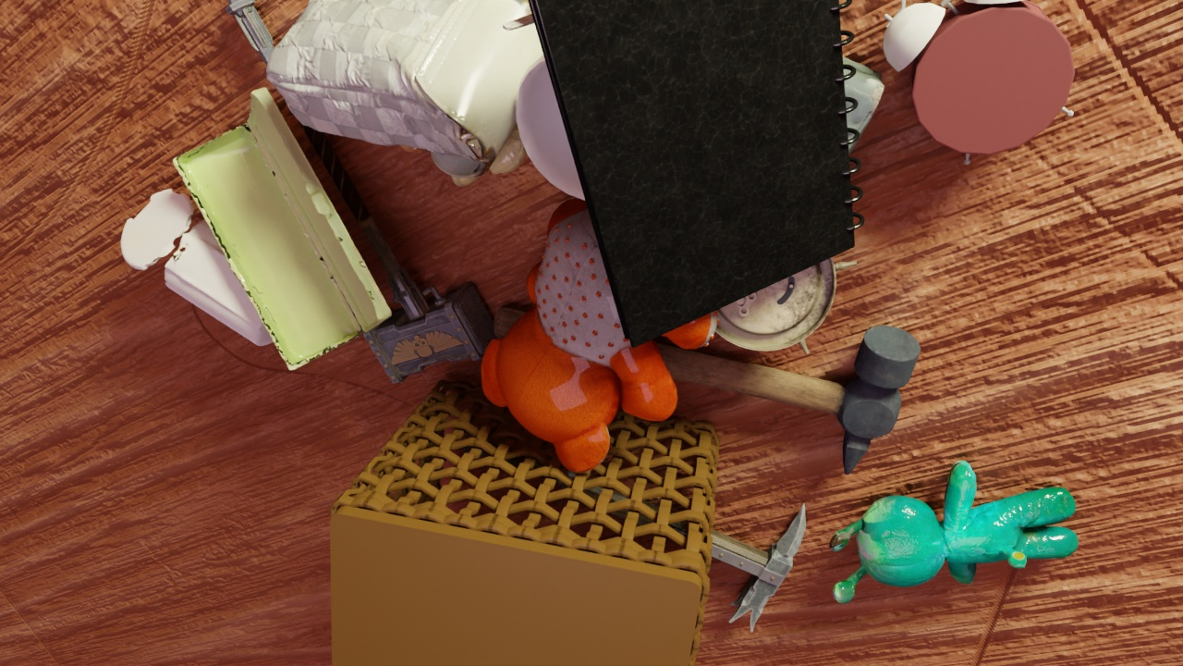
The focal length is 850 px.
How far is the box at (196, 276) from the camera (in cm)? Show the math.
Endpoints: (158, 191), (259, 345)
True size ~ 15.3 cm
Apparent size = sqrt((259 - 158)**2 + (345 - 191)**2) = 184 px
Distance = focal length * true size / apparent size = 850 * 15.3 / 184 = 70.7 cm
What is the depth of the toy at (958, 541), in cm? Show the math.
Endpoints: (830, 543), (1075, 504)
True size ~ 19.8 cm
Apparent size = sqrt((1075 - 830)**2 + (543 - 504)**2) = 248 px
Distance = focal length * true size / apparent size = 850 * 19.8 / 248 = 67.9 cm
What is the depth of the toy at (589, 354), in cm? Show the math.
Endpoints: (558, 207), (665, 420)
True size ~ 17.1 cm
Apparent size = sqrt((665 - 558)**2 + (420 - 207)**2) = 238 px
Distance = focal length * true size / apparent size = 850 * 17.1 / 238 = 61.1 cm
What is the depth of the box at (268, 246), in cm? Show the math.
Endpoints: (250, 93), (380, 323)
True size ~ 20.2 cm
Apparent size = sqrt((380 - 250)**2 + (323 - 93)**2) = 264 px
Distance = focal length * true size / apparent size = 850 * 20.2 / 264 = 65.0 cm
